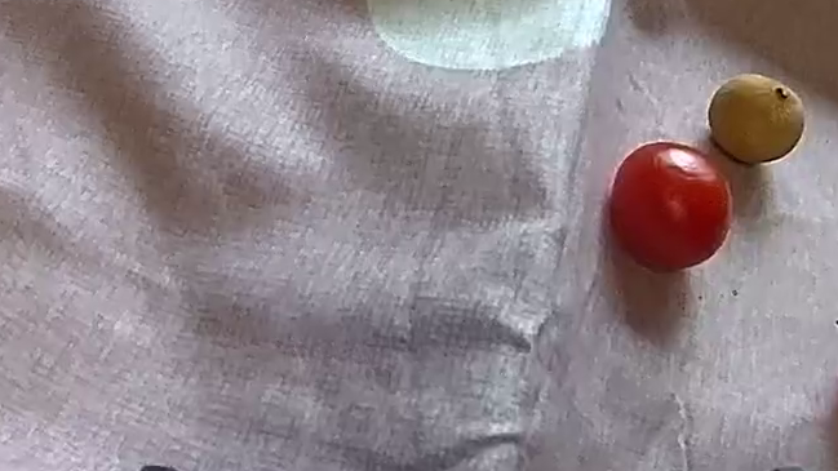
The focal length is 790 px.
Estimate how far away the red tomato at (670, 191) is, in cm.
18.4
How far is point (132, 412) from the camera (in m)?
0.132
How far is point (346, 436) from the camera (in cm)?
12.6
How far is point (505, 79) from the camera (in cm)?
17.0
